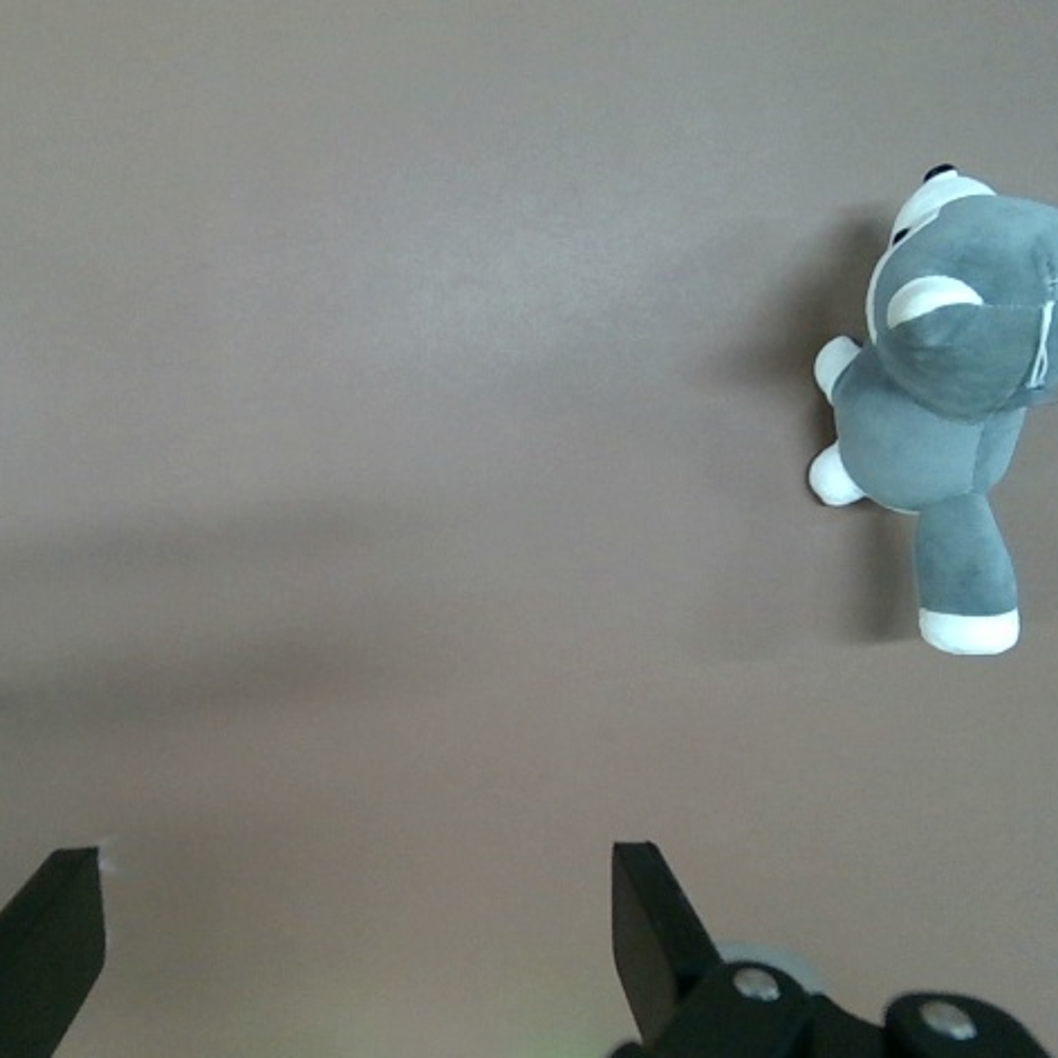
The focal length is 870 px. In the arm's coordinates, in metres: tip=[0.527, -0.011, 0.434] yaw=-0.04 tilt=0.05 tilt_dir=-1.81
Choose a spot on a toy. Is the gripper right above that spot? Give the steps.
Toy: pixel (996, 292)
Spot straight below the gripper: (400, 522)
Gap right in the picture ≈ 0.299 m
Gap up in the picture ≈ 0.135 m
Picture right, in the arm's axes = (cos(yaw), sin(yaw)) = (cos(-0.04), sin(-0.04)) = (0.999, -0.040)
Picture up, in the arm's axes = (-sin(yaw), cos(yaw)) = (0.040, 0.999)
Move = gap right * picture right + gap up * picture up = 0.299 * (0.999, -0.040) + 0.135 * (0.040, 0.999) = (0.304, 0.123) m
Target = tip + move = (0.527, -0.011) + (0.304, 0.123) = (0.831, 0.112) m
Distance to move = sqrt(0.304^2 + 0.123^2) = 0.328 m
Lined up (within 0.02 m)? 0.328 >= 0.02, so no
